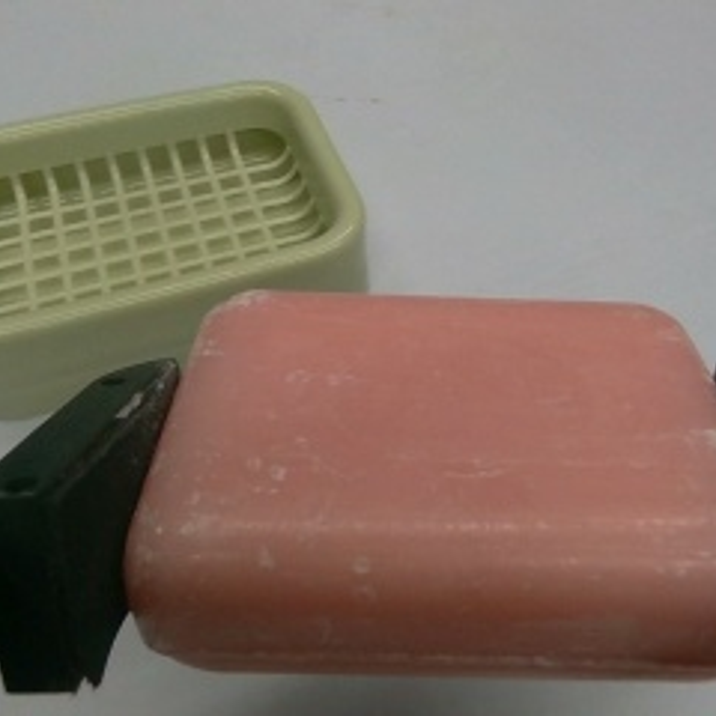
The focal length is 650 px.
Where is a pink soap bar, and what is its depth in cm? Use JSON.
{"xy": [460, 496], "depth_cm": 7.1}
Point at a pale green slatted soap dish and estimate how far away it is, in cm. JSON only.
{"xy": [96, 219], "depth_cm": 19.7}
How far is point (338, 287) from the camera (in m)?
0.185
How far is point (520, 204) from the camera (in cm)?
23.4
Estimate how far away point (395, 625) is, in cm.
6.7
